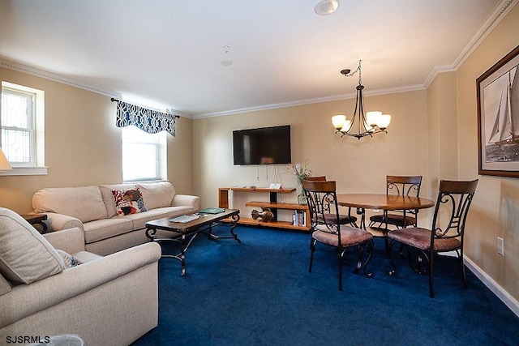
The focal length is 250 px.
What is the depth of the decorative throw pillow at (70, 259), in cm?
155.1
